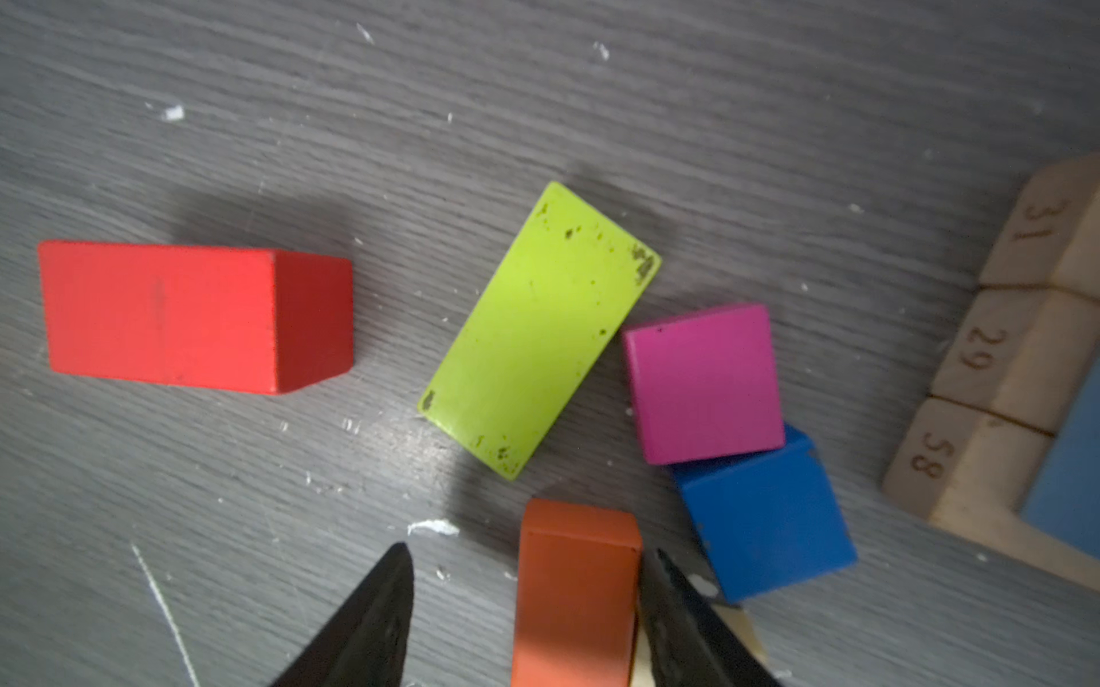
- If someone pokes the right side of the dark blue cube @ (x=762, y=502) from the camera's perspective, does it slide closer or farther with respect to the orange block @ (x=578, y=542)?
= closer
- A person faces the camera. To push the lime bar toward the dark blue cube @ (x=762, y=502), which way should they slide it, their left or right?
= left
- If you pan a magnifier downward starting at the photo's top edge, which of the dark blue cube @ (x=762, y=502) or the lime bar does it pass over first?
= the lime bar
